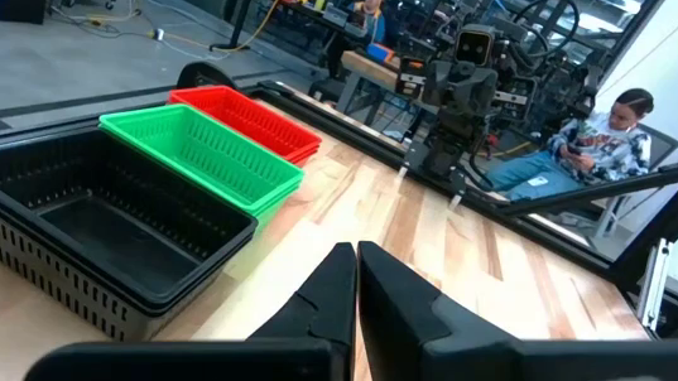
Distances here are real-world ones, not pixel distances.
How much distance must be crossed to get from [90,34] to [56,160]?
3.707m

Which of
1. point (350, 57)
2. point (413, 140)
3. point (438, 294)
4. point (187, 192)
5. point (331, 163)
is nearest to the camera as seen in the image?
point (438, 294)

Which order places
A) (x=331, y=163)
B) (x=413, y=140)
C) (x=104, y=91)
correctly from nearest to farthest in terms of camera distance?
(x=331, y=163)
(x=413, y=140)
(x=104, y=91)

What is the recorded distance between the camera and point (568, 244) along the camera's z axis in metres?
0.757

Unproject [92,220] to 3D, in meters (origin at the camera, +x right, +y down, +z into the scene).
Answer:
(-0.199, 0.024, 0.318)

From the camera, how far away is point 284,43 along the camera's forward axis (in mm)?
4896

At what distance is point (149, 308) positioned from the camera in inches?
8.70

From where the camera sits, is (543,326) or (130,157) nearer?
(130,157)

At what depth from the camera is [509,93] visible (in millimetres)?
560

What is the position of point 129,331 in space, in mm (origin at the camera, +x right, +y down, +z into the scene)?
(-124, 83, 234)

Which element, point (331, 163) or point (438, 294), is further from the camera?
point (331, 163)

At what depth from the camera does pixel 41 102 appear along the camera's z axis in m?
2.095

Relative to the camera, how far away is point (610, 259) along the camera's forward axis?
775mm

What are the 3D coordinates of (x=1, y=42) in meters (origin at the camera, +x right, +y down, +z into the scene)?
(-2.179, -0.959, 2.497)

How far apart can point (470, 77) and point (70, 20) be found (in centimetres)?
396.6

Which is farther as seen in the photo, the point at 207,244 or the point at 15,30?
the point at 15,30

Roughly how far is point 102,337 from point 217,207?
0.377 feet

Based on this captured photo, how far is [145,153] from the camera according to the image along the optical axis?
1.044 ft

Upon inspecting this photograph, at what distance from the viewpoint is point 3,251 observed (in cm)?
24.4

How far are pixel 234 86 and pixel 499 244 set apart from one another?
0.500m

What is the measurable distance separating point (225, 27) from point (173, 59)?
170.8 centimetres

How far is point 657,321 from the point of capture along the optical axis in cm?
69.5

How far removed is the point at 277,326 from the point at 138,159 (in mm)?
306
